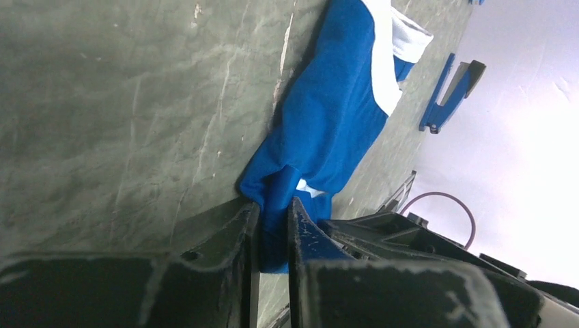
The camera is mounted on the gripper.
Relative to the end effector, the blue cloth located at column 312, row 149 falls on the right.
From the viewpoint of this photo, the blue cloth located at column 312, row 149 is 14.5 centimetres away.
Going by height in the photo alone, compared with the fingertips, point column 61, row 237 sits lower.
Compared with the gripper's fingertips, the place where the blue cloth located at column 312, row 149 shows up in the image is higher.
